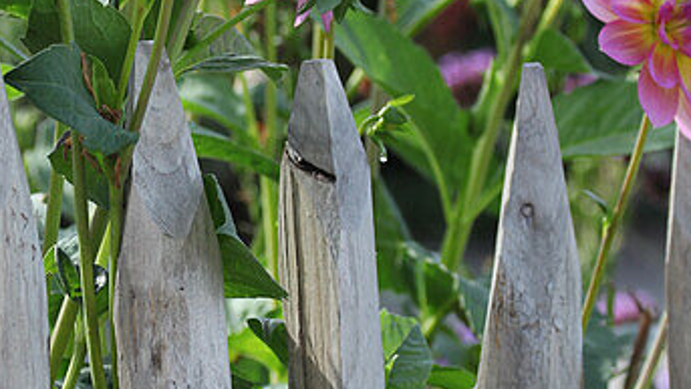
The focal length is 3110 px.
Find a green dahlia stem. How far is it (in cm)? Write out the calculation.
Location: (615, 220)
Opposite edges: (583, 319), (649, 117)
Size in pixels = √((649 - 583)² + (319 - 117)²) = 213 px
Actual size ≈ 15.3 cm
Distance from the camera = focal length × actual size / size in pixels = 3110 × 15.3 / 213 = 223.4 cm
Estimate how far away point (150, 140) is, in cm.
200.6
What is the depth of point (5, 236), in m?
1.97
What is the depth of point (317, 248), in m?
2.09
